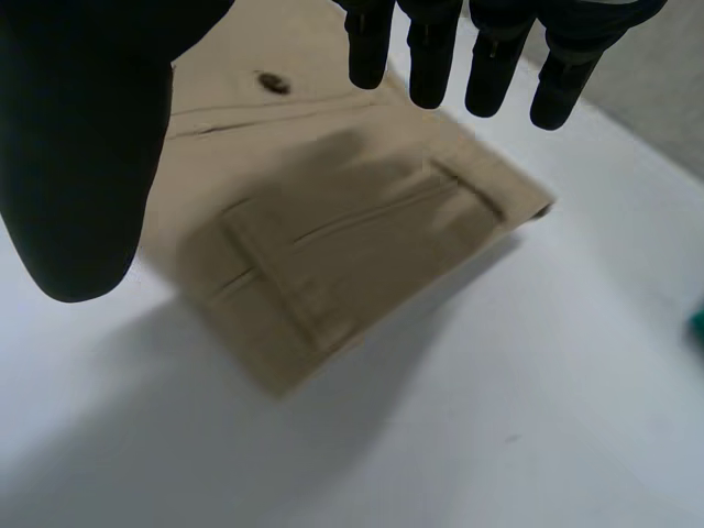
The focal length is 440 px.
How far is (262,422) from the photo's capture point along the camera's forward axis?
0.460ft

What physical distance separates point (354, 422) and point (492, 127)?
31.2 cm

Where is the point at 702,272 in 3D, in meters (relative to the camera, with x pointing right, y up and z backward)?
(0.294, -0.010, -0.356)

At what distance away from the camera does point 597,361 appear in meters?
0.23

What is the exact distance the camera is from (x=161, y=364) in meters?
0.14

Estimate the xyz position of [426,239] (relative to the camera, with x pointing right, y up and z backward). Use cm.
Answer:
(4.1, 1.1, -23.1)

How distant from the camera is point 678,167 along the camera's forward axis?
1.876 ft

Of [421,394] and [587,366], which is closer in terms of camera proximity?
[421,394]

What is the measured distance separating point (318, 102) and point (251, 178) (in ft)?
0.31

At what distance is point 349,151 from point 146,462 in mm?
174

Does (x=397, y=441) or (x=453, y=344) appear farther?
(x=453, y=344)

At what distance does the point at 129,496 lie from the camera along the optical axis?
115mm

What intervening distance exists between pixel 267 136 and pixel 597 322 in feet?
0.72

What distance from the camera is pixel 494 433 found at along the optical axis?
171 millimetres

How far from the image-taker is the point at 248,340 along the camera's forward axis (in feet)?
0.52

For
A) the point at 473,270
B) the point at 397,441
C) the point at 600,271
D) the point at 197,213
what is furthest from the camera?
the point at 600,271

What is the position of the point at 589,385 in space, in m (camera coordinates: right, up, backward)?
(0.119, -0.062, -0.212)

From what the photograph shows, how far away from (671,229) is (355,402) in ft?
1.27

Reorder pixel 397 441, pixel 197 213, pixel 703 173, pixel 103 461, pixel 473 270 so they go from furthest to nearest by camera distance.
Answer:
1. pixel 703 173
2. pixel 473 270
3. pixel 197 213
4. pixel 397 441
5. pixel 103 461

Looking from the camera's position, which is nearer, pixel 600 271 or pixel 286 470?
pixel 286 470

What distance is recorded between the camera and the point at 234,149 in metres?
0.23

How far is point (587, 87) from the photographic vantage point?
1.954 ft

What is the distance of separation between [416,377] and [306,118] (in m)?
0.17
